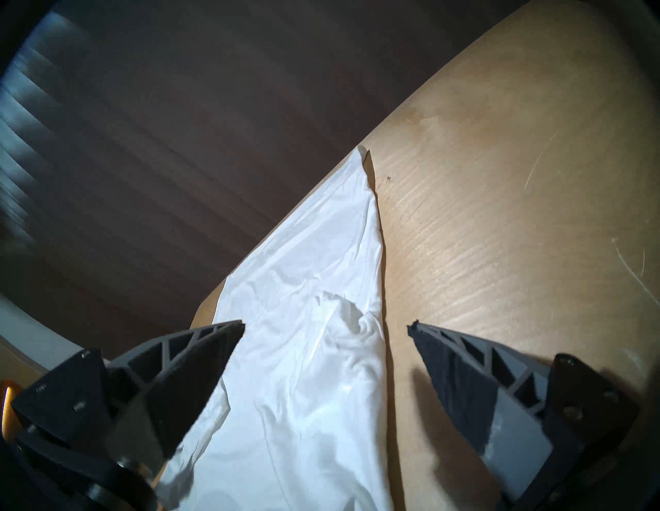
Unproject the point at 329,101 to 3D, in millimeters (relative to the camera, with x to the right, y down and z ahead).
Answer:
(12, -539, 850)

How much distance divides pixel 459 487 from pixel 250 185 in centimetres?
116.6

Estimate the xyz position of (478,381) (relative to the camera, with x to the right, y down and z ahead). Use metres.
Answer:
(0.044, 0.037, 0.065)

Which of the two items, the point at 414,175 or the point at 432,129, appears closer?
the point at 414,175

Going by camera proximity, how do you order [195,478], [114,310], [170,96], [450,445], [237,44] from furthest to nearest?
[114,310] > [170,96] > [237,44] > [195,478] > [450,445]

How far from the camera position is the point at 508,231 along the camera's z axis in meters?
0.16

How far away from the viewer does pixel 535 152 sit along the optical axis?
16.6cm

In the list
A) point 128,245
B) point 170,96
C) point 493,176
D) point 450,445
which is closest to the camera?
point 450,445

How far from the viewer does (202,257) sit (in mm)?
1445

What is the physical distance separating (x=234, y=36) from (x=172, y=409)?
1022 millimetres

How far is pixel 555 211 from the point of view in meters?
0.14

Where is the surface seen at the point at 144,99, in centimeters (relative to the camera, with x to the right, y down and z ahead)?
(-71.8, -60.9, 84.3)

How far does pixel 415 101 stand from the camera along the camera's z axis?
0.37m

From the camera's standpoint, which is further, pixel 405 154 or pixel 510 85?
pixel 405 154

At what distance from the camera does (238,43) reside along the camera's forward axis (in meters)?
0.72

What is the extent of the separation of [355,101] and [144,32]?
31.90 inches

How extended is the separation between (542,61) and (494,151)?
0.462 feet

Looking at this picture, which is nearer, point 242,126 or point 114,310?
point 242,126

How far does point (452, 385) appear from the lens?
0.08m

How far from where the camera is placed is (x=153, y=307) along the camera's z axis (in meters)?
1.87

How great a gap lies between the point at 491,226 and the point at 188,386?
0.651ft

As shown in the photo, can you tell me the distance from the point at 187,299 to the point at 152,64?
1.49m

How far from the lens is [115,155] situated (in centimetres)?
101.0
